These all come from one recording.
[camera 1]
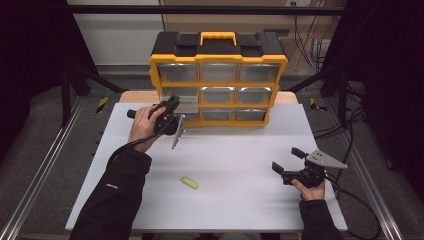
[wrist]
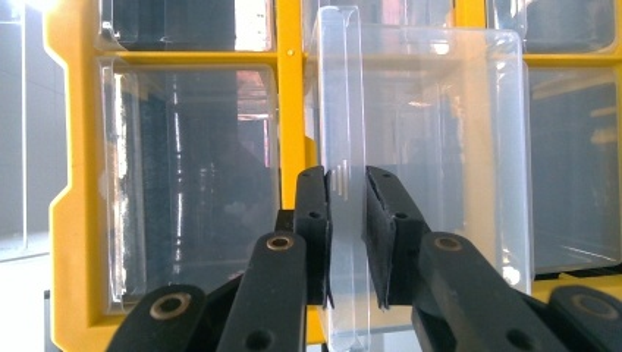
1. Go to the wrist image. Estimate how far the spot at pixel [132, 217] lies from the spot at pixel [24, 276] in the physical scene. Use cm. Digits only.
163.1
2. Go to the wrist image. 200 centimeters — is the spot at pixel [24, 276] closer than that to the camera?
yes
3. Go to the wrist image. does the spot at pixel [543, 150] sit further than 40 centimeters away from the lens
no
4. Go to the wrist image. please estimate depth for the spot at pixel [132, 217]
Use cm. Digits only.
15.1
